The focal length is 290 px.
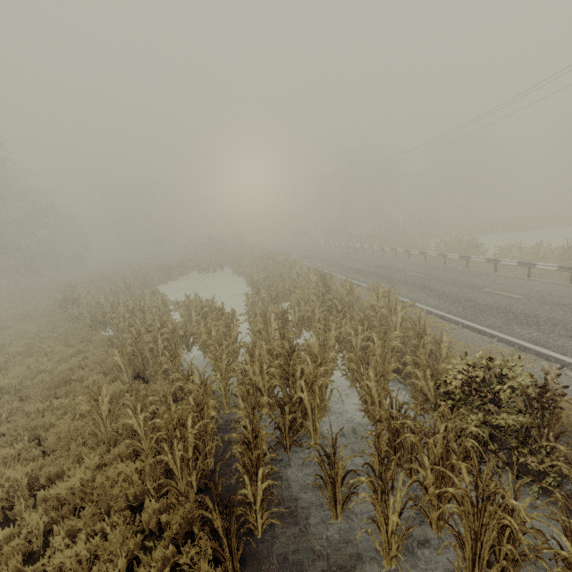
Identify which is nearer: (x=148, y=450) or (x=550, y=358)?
(x=148, y=450)

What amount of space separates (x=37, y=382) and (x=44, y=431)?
3371 millimetres

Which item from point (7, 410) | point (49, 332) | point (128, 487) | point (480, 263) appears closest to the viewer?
point (128, 487)

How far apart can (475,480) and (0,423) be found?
11.6 metres

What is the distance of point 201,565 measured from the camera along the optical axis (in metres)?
3.78

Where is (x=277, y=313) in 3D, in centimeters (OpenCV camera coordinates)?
(-36, 117, 1225)

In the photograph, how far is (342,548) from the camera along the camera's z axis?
168 inches

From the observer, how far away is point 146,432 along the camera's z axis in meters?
6.22

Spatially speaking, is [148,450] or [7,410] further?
[7,410]

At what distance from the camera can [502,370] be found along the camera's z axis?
16.8 feet

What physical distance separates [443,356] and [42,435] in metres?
9.63

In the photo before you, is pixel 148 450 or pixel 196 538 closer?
pixel 196 538

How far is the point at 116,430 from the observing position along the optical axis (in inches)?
262

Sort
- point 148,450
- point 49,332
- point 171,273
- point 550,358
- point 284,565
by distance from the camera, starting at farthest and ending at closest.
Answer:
point 171,273 → point 49,332 → point 550,358 → point 148,450 → point 284,565

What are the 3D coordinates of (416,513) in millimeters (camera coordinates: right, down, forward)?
(2125, 3691, 4641)

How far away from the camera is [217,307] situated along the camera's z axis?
1354 centimetres

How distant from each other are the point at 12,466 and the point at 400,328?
1079cm

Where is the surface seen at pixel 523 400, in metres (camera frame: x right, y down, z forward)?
(4.08, 1.98, 4.92)
